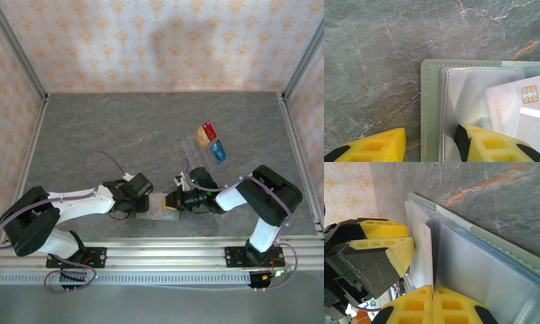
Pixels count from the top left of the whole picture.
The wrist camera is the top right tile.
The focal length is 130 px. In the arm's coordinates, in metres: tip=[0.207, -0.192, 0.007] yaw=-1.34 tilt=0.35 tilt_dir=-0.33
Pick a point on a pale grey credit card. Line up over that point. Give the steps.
Pale grey credit card: pixel (523, 104)
Where the gripper would land: (431, 129)
Offset right in the image ≈ 0.065 m
Offset up in the image ≈ 0.018 m
Image right, in the arm's axes = (cos(yaw), sin(yaw)) = (cos(-1.34), sin(-1.34)) = (0.229, -0.973)
Image up, in the arm's axes = (-sin(yaw), cos(yaw)) = (0.973, 0.229)
Move = offset right × image right + offset up × image up = 0.065 × (0.229, -0.973) + 0.018 × (0.973, 0.229) = (0.032, -0.059) m
Goal = tip + move = (0.207, -0.192) + (0.032, -0.059) = (0.239, -0.251) m
Distance to move = √(0.032² + (-0.059)²) = 0.067 m
Lined up before the move (within 0.02 m)? 0.067 ≥ 0.02, so no
